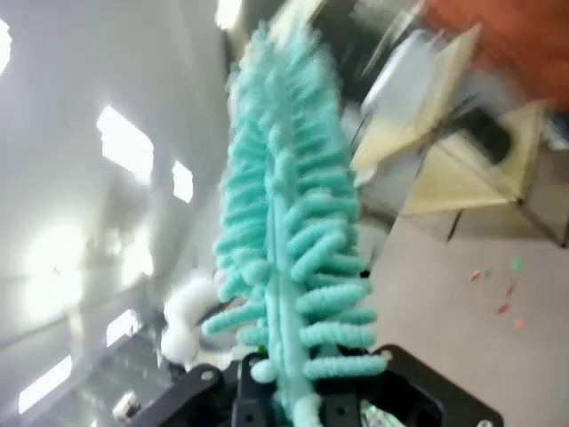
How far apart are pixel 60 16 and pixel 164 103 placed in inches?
59.51

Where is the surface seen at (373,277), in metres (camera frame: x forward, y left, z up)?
(1.151, -0.331, -0.213)

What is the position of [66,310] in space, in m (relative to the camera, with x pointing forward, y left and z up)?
(2.445, 2.071, -0.851)

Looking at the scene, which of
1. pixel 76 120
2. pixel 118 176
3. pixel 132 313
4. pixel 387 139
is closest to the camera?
pixel 387 139

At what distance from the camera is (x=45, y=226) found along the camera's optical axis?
6.095ft

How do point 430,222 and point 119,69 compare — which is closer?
point 430,222

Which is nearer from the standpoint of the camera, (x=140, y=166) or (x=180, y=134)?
(x=140, y=166)

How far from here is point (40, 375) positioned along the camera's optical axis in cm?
216.6

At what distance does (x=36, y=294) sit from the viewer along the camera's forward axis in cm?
194.6

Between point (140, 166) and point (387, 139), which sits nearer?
point (387, 139)

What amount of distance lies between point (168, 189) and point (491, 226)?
3625mm

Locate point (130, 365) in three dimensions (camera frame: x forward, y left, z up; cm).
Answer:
(345.9, 197.5, -185.1)

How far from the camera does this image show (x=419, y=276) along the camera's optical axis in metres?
0.852

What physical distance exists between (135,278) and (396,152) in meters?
4.190

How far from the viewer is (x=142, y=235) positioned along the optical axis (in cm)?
359.0

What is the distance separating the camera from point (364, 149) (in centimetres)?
67.1

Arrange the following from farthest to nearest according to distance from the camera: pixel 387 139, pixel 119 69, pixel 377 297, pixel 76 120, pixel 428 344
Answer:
pixel 119 69 > pixel 76 120 > pixel 377 297 > pixel 428 344 > pixel 387 139

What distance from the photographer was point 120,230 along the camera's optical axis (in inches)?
119.65

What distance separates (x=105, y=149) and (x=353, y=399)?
265.0cm

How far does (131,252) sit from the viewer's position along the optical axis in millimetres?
3477

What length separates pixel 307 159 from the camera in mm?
135

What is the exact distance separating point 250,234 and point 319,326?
0.049 meters

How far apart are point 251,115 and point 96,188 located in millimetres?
2687
